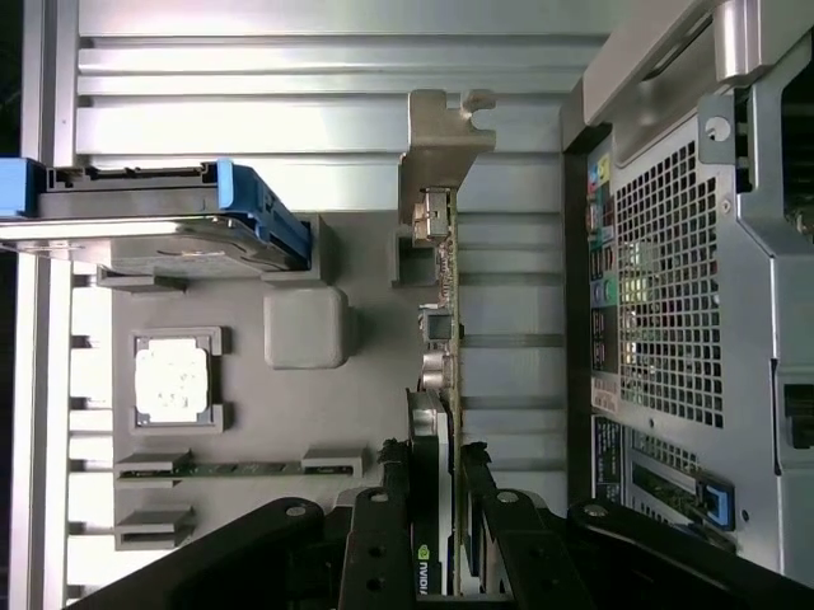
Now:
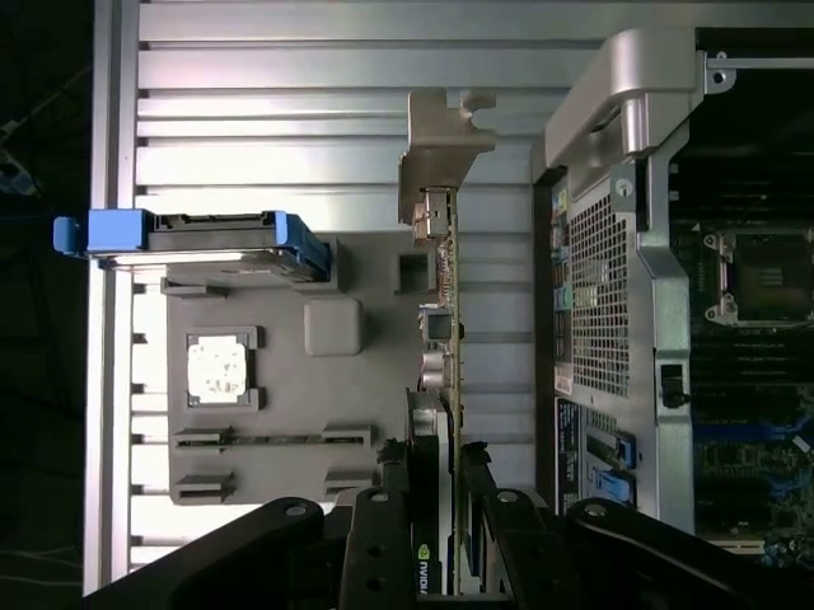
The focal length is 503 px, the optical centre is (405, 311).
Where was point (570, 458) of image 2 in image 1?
[610, 490]
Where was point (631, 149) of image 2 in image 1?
[730, 73]
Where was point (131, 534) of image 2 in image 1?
[68, 583]
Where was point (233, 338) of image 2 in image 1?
[191, 342]
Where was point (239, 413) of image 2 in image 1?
[199, 435]
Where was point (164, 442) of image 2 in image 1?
[109, 470]
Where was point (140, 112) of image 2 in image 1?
[82, 65]
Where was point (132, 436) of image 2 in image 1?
[70, 462]
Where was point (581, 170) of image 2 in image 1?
[630, 129]
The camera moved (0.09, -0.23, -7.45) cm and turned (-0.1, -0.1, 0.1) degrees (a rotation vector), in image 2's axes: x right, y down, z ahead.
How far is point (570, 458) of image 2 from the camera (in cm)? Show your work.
In image 1: (610, 490)
Lens distortion: small
With the camera's turn undone = (610, 490) rotated by (0.1, 0.1, -0.1) degrees = (611, 489)
Shift in x = 611 − 570 = 41 px
Pixels from centre = 611 − 405 = 206 px
Depth = (focal length × move right − pixels from centre × move ahead) / shift = (503 × 0.09 − 206 × (-7.45)) / 41 = (45.27 − (-1534.7)) / 41 = 1579.97 / 41 = 38.5 cm
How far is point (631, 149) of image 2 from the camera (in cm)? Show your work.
In image 1: (730, 73)
Lens distortion: small
With the camera's turn undone = (730, 73) rotated by (0.1, 0.1, -0.1) degrees = (731, 71)
Shift in x = 731 − 631 = 100 px
Pixels from centre = 731 − 405 = 326 px
Depth = (focal length × move right − pixels from centre × move ahead) / shift = (503 × 0.09 − 326 × (-7.45)) / 100 = (45.27 − (-2428.7)) / 100 = 2473.97 / 100 = 24.7 cm
